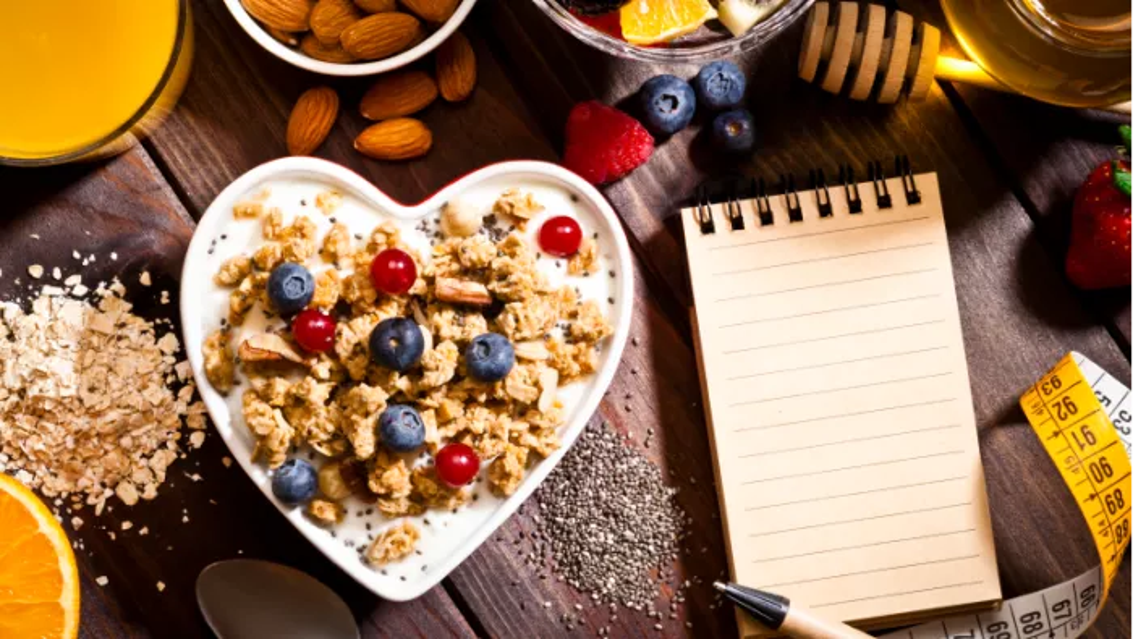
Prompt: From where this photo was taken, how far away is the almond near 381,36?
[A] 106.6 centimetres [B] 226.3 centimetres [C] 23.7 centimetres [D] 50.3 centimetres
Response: [D]

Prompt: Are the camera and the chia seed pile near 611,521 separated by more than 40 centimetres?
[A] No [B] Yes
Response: [B]

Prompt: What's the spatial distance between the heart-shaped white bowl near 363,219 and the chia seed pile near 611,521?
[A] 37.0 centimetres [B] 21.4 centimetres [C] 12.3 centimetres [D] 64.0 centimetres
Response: [C]

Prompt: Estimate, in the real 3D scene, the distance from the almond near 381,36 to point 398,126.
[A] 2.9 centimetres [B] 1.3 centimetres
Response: [A]

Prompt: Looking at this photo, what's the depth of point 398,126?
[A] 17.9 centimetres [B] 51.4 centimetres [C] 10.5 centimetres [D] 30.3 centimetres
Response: [B]

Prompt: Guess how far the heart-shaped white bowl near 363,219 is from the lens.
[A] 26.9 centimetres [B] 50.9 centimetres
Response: [B]

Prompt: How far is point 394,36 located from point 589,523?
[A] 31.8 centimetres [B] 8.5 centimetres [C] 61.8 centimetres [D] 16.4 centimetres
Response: [D]

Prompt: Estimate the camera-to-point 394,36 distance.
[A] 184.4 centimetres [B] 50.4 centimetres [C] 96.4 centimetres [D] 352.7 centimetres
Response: [B]

